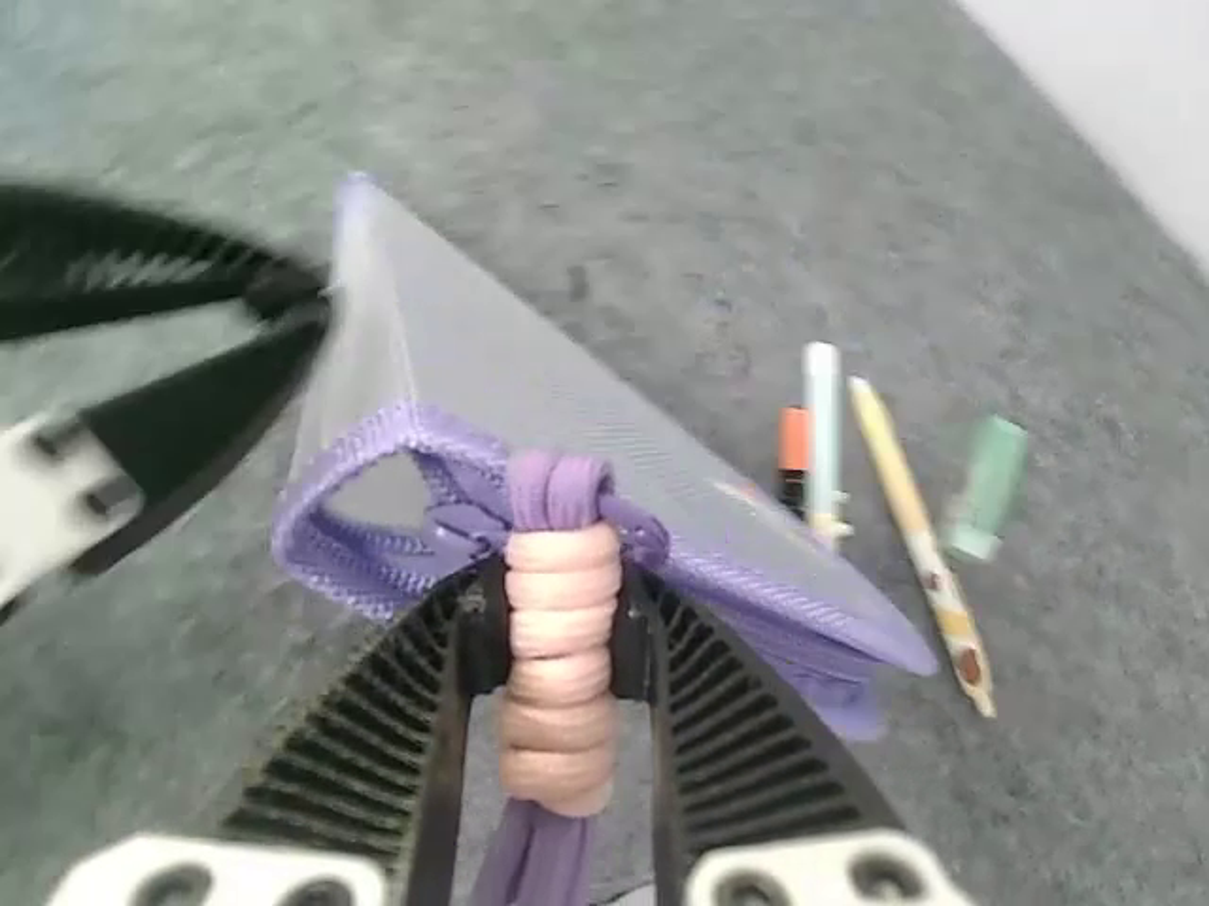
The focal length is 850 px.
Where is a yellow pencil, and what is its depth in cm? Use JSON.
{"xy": [937, 580], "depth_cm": 34.2}
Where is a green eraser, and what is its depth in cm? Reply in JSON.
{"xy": [979, 508], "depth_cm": 34.5}
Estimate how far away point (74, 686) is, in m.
0.281
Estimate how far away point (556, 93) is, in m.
0.348
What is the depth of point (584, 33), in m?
0.355
